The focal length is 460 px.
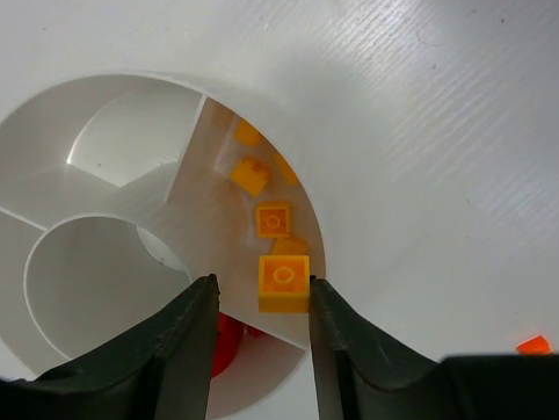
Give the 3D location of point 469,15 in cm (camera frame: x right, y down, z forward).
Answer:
(9.3, -9.5, 22.5)

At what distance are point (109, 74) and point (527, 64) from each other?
0.646 ft

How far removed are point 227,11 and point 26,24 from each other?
0.11 metres

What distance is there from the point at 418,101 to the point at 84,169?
179 millimetres

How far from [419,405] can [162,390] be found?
0.06 metres

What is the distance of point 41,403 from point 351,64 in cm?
22.3

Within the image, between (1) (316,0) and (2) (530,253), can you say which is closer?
(1) (316,0)

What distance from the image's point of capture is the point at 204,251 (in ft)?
0.56

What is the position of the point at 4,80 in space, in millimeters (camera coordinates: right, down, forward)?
(-155, -73, 257)

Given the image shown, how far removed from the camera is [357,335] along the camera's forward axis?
0.299 ft

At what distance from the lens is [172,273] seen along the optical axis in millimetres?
250

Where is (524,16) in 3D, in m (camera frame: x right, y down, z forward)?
(0.119, -0.094, 0.222)

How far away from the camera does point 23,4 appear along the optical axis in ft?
0.80

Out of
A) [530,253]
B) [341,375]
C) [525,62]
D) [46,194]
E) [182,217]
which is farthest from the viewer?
[530,253]

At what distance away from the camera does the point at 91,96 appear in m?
0.19

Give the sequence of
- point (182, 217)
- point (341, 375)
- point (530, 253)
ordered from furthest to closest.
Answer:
point (530, 253) > point (182, 217) > point (341, 375)

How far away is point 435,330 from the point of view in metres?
0.27

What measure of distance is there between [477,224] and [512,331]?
0.237ft

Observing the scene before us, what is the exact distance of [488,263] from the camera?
257 mm

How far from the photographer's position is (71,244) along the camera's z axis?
170mm

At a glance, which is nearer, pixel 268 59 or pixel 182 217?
pixel 182 217

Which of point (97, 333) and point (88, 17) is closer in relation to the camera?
point (97, 333)

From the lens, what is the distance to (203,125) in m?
0.17
